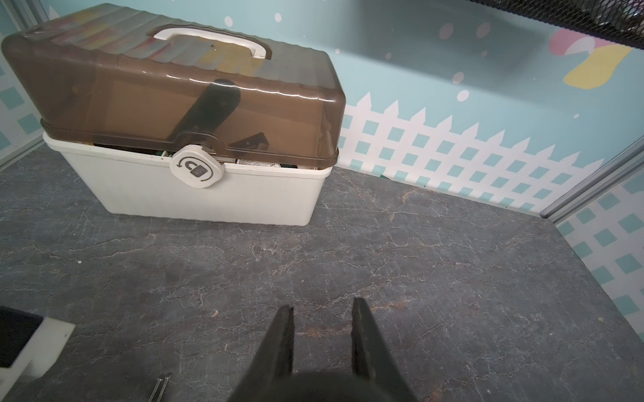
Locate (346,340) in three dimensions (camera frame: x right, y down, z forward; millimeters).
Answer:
(40, 181, 299)

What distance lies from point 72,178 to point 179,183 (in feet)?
0.780

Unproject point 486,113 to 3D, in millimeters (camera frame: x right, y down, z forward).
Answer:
(351, -157, 464)

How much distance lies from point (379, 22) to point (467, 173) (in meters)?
0.397

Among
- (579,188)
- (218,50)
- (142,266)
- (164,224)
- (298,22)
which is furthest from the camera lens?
(579,188)

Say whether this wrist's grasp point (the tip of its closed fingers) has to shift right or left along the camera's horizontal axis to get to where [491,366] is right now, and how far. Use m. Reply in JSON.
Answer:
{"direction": "right", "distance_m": 0.242}

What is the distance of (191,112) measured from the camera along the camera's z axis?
243 millimetres

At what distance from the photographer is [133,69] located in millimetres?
210

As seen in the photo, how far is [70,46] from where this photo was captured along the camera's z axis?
201 mm

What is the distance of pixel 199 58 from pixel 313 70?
0.126 meters

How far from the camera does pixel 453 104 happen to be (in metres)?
0.459

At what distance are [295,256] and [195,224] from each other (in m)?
0.167

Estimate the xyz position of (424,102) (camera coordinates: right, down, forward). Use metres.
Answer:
(0.222, -0.177, 0.461)

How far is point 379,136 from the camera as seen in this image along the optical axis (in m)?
0.521

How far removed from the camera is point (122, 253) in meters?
0.309

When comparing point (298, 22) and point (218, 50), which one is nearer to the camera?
point (218, 50)

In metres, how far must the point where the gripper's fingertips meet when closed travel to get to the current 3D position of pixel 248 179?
0.227

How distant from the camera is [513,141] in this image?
1.639 feet

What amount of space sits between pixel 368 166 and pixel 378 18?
0.953 feet

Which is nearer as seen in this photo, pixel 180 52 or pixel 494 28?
pixel 180 52

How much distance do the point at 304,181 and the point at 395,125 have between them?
0.303 m

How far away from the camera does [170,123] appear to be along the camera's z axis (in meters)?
0.248

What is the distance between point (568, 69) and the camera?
1.310ft

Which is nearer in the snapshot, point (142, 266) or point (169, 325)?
point (169, 325)

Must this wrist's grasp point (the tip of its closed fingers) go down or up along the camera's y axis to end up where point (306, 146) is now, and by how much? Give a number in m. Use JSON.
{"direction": "up", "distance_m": 0.107}

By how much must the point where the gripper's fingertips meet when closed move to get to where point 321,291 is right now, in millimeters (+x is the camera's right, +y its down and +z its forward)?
(2, 83, 239)

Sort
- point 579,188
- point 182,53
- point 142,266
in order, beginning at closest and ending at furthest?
point 182,53 < point 142,266 < point 579,188
